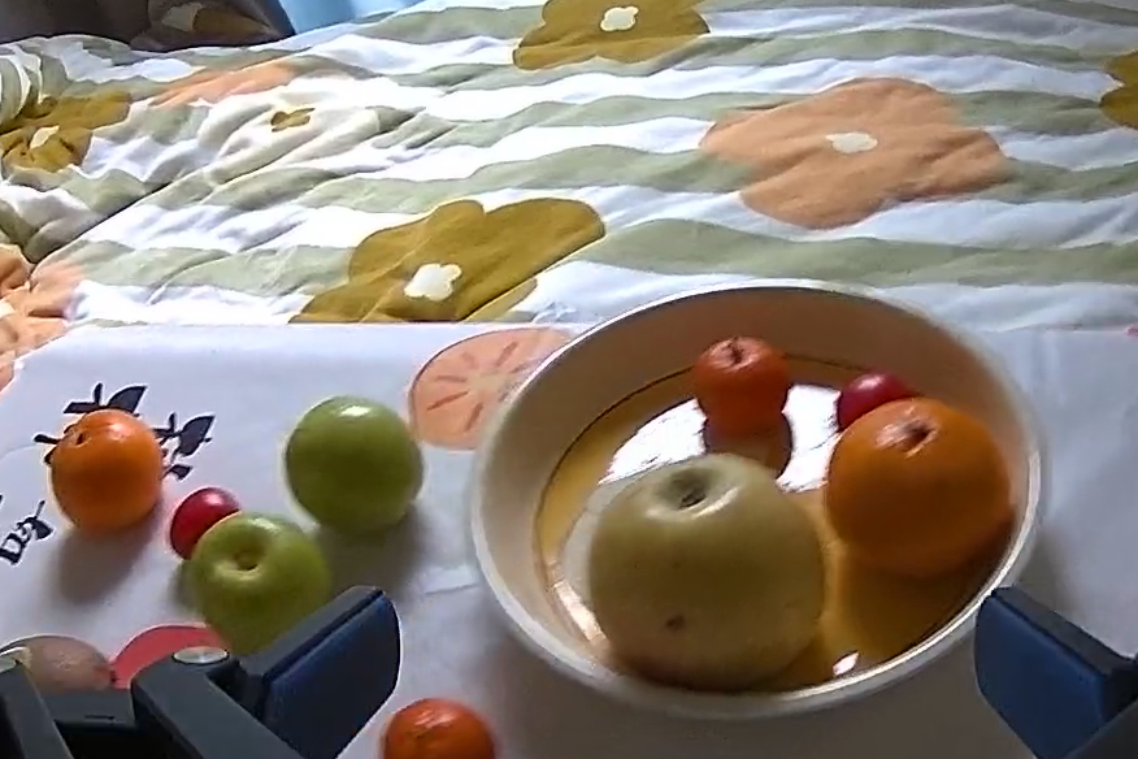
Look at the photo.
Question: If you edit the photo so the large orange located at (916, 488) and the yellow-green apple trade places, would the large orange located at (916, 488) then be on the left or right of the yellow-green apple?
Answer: left

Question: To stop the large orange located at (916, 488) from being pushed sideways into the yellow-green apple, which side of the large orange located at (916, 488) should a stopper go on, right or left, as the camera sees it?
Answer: left

